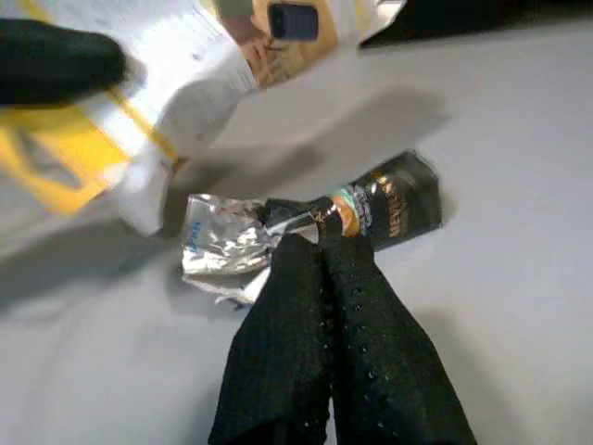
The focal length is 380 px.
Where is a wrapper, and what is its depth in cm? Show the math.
Location: (390, 206)
Edge pixels: (183, 257), (440, 204)
Apparent size = sqrt((440 - 183)^2 + (257 - 204)^2) = 262 px
Physical size: about 12.3 cm
Distance from the camera = focal length * physical size / apparent size = 380 * 12.3 / 262 = 17.8 cm
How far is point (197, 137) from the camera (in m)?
0.19
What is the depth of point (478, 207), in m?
0.21
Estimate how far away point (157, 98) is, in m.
0.17
